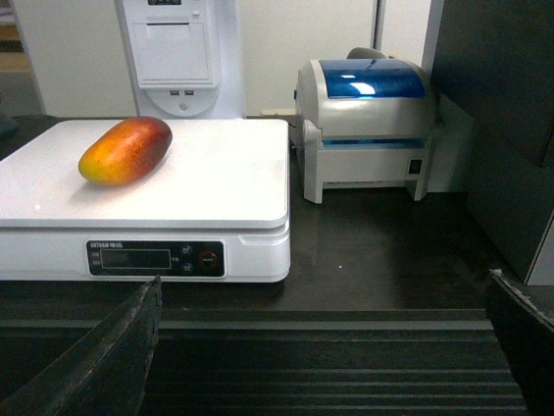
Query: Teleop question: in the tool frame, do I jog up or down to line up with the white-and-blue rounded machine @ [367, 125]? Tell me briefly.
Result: The gripper should go down.
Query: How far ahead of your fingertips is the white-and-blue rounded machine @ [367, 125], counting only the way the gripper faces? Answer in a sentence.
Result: The gripper's remaining advance to be level with the white-and-blue rounded machine @ [367, 125] is 409 mm.
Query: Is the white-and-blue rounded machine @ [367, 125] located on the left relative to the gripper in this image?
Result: No
